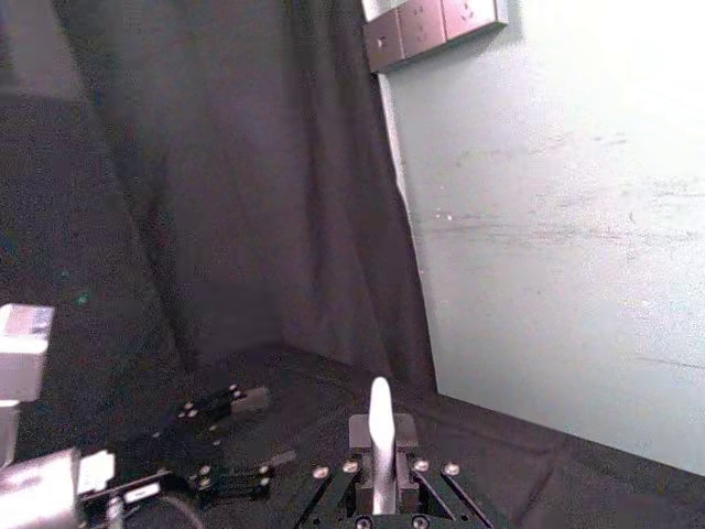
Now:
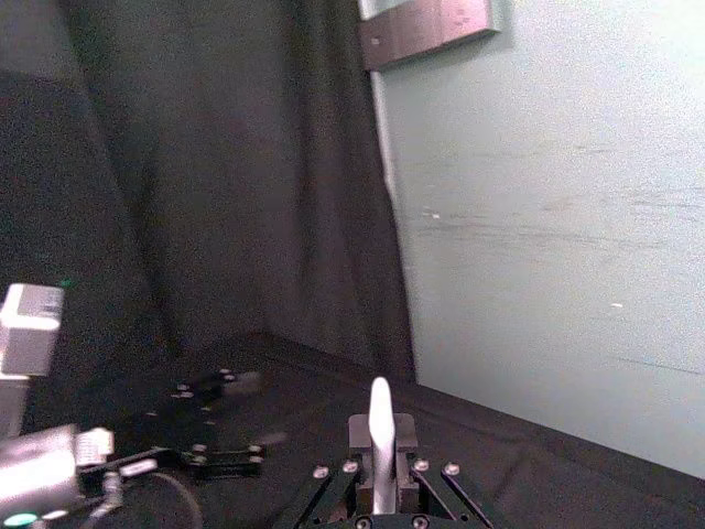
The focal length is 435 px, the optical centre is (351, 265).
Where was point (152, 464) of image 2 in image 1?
[156, 489]
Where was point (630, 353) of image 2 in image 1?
[660, 353]
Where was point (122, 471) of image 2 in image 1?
[126, 497]
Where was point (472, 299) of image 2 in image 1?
[489, 301]
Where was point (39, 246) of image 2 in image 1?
[48, 263]
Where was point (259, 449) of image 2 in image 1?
[267, 469]
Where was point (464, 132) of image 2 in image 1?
[474, 130]
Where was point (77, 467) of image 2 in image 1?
[77, 495]
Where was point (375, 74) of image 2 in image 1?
[381, 76]
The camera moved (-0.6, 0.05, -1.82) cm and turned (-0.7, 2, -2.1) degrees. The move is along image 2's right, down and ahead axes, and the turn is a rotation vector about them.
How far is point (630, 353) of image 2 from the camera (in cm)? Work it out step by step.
Same point in image 1: (660, 353)
Lens distortion: small
With the camera's turn undone = (660, 353) rotated by (0.7, -2, 2.1) degrees = (634, 356)
Parallax in x = 634 − 630 = 4 px, too small to triangulate
Depth ≈ 67.4 cm
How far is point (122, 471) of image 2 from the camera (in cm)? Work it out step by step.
Same point in image 1: (126, 497)
Lens distortion: small
With the camera's turn undone = (126, 497) rotated by (0.7, -2, 2.1) degrees = (99, 486)
Parallax in x = 99 − 122 = -23 px
Pixels from centre = 99 − 351 = -252 px
Depth = (focal length × move right − pixels from centre × move ahead) ÷ parallax = (435 × (-0.6) − (-252) × (-1.82)) ÷ (-23) = (-261 − 458.64) ÷ (-23) = -719.64 ÷ (-23) = 31.3 cm
